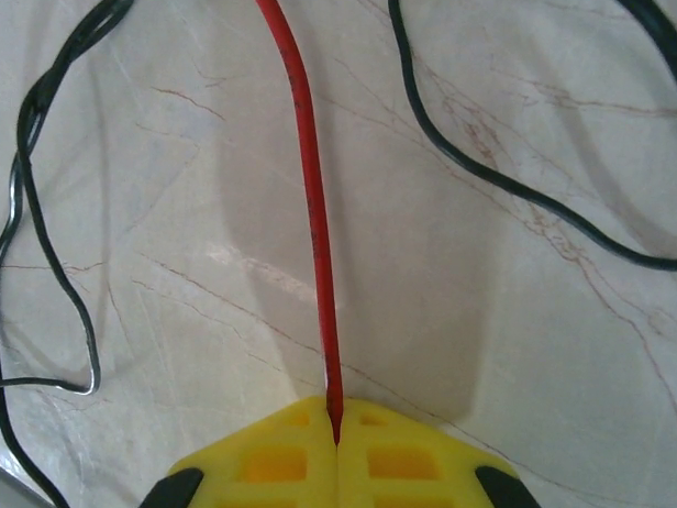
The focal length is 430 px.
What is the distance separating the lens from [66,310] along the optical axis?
0.367 feet

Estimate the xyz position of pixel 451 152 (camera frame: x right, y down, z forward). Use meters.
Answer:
(0.019, -0.017, 0.074)

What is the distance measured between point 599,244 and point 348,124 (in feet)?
0.15

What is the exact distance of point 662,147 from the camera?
6.5 cm

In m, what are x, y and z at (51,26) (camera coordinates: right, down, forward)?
(-0.065, -0.051, 0.096)

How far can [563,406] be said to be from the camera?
0.251 feet

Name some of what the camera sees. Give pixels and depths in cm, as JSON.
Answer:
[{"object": "table", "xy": [203, 135], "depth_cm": 8.9}]

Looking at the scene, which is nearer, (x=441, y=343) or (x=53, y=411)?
(x=441, y=343)

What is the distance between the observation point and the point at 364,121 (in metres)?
0.08

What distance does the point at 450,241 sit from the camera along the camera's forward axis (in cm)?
7.7

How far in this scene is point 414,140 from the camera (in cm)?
7.6

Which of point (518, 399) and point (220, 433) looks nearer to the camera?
point (518, 399)

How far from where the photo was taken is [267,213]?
0.288ft

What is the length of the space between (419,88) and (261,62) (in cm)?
3.1

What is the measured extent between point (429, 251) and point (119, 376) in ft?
0.28

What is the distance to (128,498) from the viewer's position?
0.12 metres
